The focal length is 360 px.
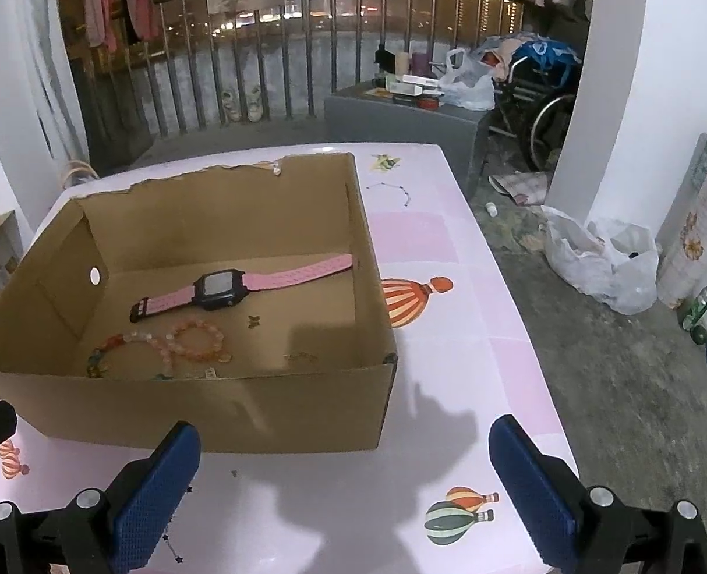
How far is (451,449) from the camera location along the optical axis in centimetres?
22.1

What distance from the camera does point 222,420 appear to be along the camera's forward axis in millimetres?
173

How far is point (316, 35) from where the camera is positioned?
5.662ft

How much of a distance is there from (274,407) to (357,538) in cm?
10.4

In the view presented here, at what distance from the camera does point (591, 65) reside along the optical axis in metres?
0.847

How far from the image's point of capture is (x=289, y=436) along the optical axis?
0.633ft

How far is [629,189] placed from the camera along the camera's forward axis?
3.093 feet

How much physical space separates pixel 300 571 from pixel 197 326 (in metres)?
0.217

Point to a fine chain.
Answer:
(300, 355)

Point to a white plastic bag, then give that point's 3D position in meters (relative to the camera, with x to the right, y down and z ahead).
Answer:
[608,265], at (0.809, -0.090, 0.929)

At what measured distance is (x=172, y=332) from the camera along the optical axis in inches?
11.20

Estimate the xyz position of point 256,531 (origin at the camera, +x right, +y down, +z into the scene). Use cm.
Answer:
(-6.0, 15.1, 17.9)

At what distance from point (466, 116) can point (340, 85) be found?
1281 mm

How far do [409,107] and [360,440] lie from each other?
3.476ft

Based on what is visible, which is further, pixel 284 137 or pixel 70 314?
pixel 284 137

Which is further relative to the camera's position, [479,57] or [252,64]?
[252,64]

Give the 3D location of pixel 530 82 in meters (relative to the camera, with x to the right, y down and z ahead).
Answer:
(0.756, -0.898, 1.222)

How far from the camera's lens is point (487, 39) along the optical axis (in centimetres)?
135.7
